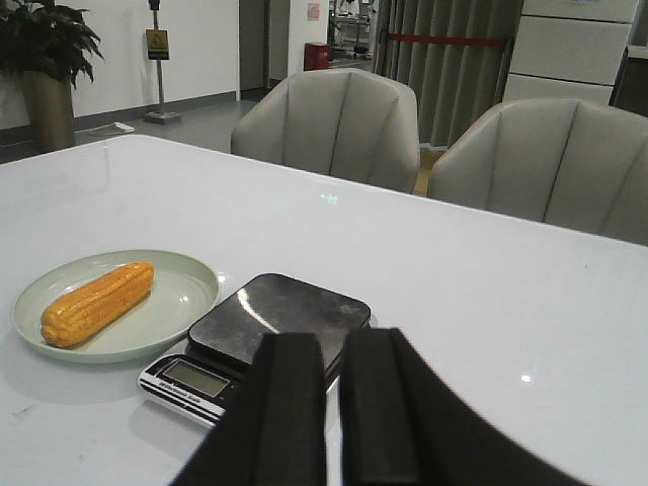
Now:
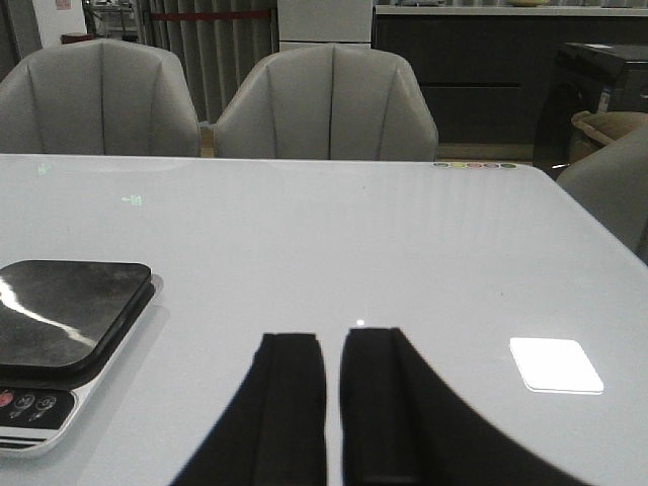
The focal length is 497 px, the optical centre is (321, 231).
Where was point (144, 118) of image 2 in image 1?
[370, 146]
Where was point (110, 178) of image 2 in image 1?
[337, 203]
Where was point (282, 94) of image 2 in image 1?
[509, 144]
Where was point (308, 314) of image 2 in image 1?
[506, 396]
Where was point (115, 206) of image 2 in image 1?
[340, 231]
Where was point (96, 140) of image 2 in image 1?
[326, 158]
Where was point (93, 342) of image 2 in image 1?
hidden
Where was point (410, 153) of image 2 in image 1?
[644, 233]
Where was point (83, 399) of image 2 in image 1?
hidden
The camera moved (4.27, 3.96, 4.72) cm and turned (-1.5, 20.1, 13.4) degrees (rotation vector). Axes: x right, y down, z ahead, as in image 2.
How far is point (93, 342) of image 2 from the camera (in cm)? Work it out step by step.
Match in image 1: hidden, so can't triangulate
Estimated depth ~ 35.6 cm
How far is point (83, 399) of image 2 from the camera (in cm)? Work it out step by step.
Match in image 1: hidden, so can't triangulate
Estimated depth ~ 32.5 cm
